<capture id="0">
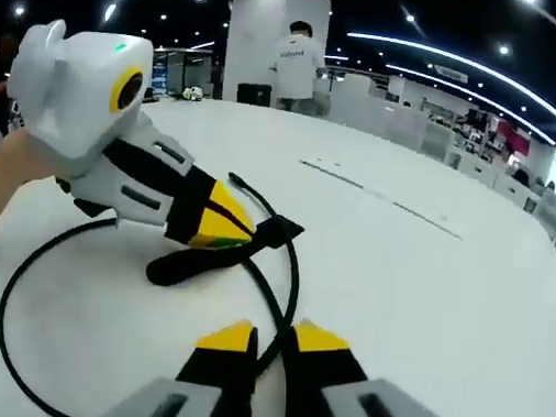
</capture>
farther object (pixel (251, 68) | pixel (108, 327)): Pixel (251, 68)
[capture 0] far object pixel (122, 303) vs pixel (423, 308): Pixel (423, 308)
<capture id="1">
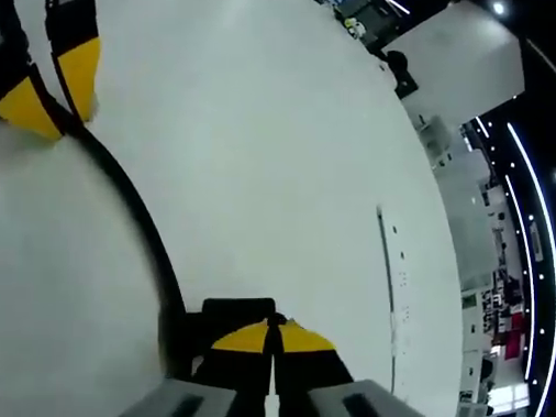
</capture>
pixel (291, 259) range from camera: 0.151 meters
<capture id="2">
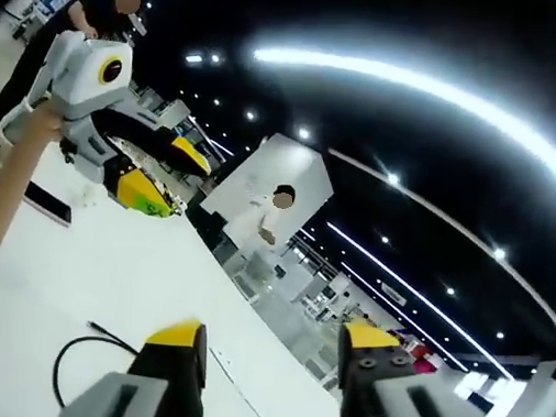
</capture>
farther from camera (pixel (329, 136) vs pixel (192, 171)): Pixel (329, 136)
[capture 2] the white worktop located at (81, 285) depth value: 0.301 meters
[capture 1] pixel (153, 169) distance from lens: 0.110 meters
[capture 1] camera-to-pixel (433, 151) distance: 1.956 meters
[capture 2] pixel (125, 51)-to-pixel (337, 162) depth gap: 3.717 meters
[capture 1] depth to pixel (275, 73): 0.228 meters
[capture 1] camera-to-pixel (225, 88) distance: 0.169 meters
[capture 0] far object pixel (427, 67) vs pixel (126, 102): Pixel (427, 67)
